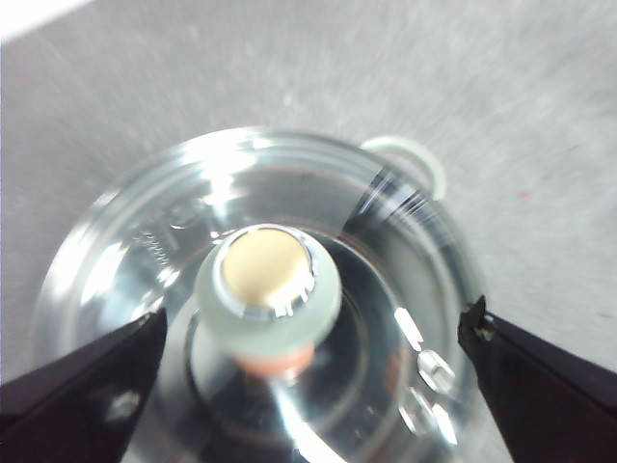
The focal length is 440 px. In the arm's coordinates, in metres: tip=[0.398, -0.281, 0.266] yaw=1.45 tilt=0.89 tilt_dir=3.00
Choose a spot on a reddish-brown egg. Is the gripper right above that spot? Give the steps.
Reddish-brown egg: at (274, 363)
Going straight down, the gripper lands at: (309, 427)
Error right in the picture ≈ -0.018 m
Error up in the picture ≈ 0.008 m
Picture right, in the arm's axes = (cos(yaw), sin(yaw)) = (cos(1.45), sin(1.45)) = (0.121, 0.993)
Picture up, in the arm's axes = (-sin(yaw), cos(yaw)) = (-0.993, 0.121)
Move = error right · picture right + error up · picture up = -0.018 · (0.121, 0.993) + 0.008 · (-0.993, 0.121) = (-0.010, -0.017) m
Target = tip + move = (0.398, -0.281) + (-0.010, -0.017) = (0.388, -0.298) m
Length of the move = √((-0.010)² + (-0.017)²) = 0.01972 m
Lined up (within 0.02 m)? 0.01972 < 0.02, so yes
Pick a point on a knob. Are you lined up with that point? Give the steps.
Knob: at (268, 283)
Going straight down, the gripper lands at: (309, 427)
Error right in the picture ≈ -0.019 m
Error up in the picture ≈ 0.034 m
Picture right, in the arm's axes = (cos(yaw), sin(yaw)) = (cos(1.45), sin(1.45)) = (0.121, 0.993)
Picture up, in the arm's axes = (-sin(yaw), cos(yaw)) = (-0.993, 0.121)
Move = error right · picture right + error up · picture up = -0.019 · (0.121, 0.993) + 0.034 · (-0.993, 0.121) = (-0.036, -0.015) m
Target = tip + move = (0.398, -0.281) + (-0.036, -0.015) = (0.362, -0.296) m
Length of the move = √((-0.036)² + (-0.015)²) = 0.039 m
Lined up (within 0.02 m)? 0.039 ≥ 0.02, so no
